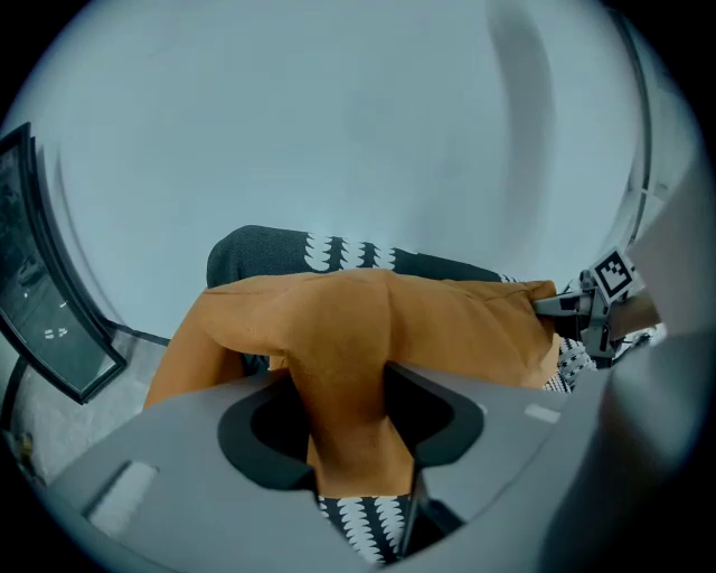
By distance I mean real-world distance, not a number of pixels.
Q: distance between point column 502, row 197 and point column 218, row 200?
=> Best guess: 676 mm.
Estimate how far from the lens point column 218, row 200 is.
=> Point column 218, row 200 sits about 257 mm away.
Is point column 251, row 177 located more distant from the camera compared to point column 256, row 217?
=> nope
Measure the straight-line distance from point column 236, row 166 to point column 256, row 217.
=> Looks like 106 mm.
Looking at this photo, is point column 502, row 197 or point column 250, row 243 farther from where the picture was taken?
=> It would be point column 502, row 197.
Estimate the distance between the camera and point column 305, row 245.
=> It's roughly 306 mm from the lens.
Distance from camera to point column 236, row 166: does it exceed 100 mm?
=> yep
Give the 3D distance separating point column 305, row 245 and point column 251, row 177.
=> It's about 168 mm.
